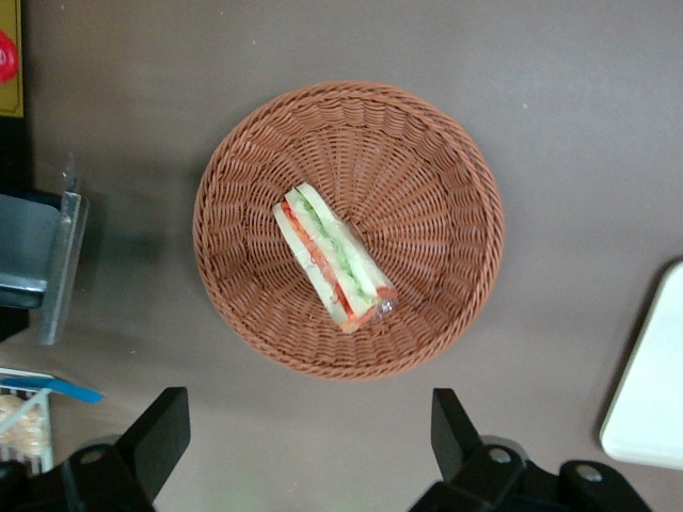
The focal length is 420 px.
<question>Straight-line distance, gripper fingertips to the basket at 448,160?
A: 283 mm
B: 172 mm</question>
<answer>A: 283 mm</answer>
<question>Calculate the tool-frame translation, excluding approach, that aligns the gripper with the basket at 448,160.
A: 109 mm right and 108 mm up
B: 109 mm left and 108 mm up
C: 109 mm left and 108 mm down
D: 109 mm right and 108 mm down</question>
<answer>A: 109 mm right and 108 mm up</answer>
